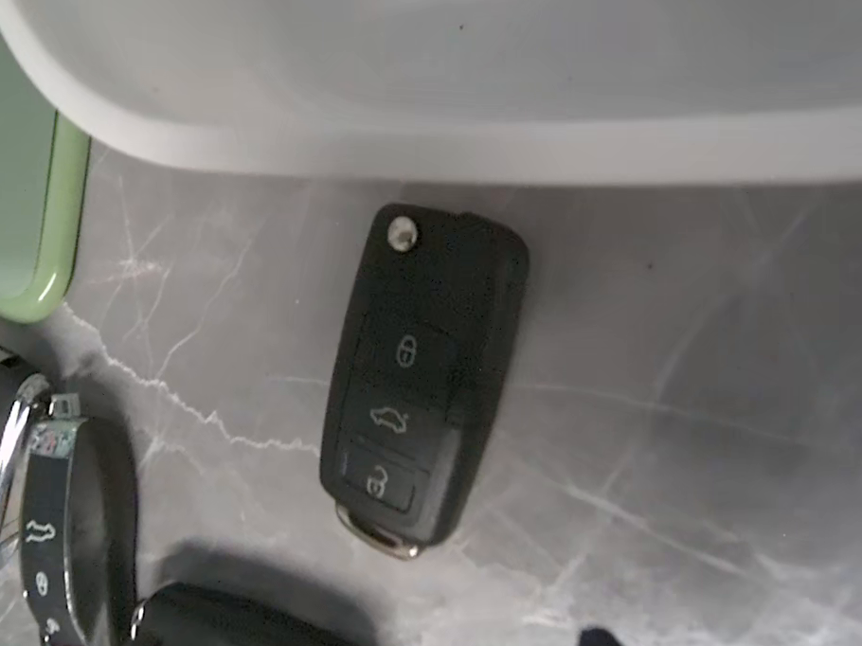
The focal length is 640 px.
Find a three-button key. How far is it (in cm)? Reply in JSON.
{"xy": [424, 380], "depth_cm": 12.2}
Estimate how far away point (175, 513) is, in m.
0.17
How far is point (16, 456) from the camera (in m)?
0.18
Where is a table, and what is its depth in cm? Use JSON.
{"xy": [841, 358], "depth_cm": 11.0}
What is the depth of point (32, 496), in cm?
16.8
